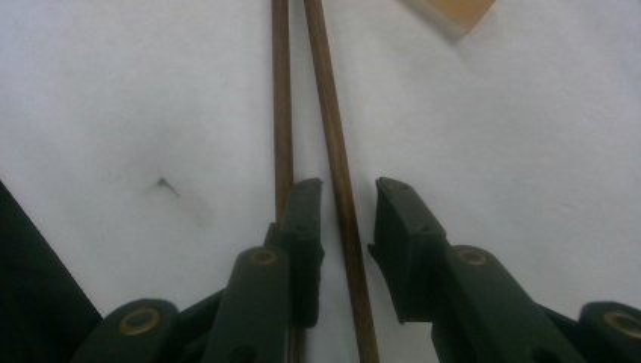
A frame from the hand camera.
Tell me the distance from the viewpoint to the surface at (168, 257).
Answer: Roughly 11.8 cm
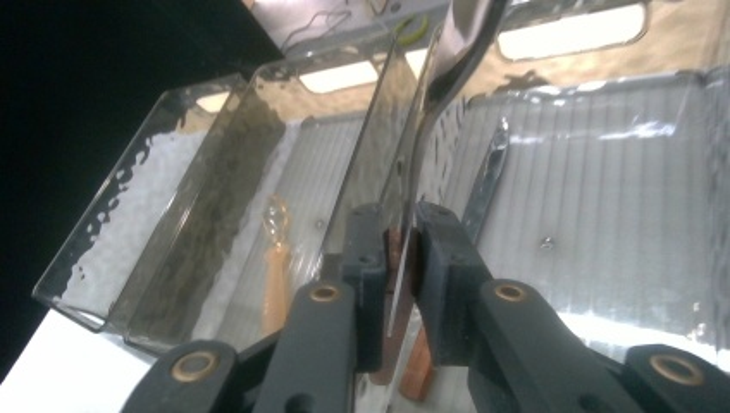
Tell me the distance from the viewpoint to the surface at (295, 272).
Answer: Roughly 31.3 cm
